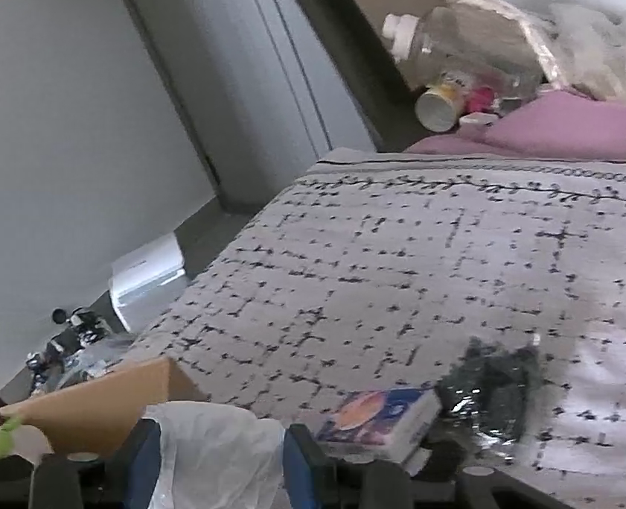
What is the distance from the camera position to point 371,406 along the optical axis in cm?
34.3

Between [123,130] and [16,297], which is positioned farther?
[123,130]

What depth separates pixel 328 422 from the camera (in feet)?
1.176

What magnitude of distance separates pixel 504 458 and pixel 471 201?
0.276m

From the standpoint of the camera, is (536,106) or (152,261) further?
(152,261)

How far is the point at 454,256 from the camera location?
472 mm

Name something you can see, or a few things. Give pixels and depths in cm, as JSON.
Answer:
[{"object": "patterned bedspread", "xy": [543, 272], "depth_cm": 42.2}, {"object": "crumpled white plastic bag", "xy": [215, 466], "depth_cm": 12.9}, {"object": "box", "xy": [118, 391], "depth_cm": 34.7}, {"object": "blue tissue pack", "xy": [382, 421], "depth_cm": 31.8}]

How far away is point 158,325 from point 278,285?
12.8 cm

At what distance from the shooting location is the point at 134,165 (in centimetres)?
153.7

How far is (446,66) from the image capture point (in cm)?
77.1

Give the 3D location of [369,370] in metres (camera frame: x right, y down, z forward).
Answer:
(0.044, 0.086, 0.414)

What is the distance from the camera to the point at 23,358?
131.0 cm

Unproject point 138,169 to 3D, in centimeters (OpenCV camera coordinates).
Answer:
(-50.1, -25.3, 155.0)

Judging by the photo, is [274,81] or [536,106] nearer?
[536,106]

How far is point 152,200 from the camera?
5.240ft

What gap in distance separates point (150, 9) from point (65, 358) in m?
0.992

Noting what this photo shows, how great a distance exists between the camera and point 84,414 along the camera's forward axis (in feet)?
1.159

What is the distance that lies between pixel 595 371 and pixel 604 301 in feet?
0.225
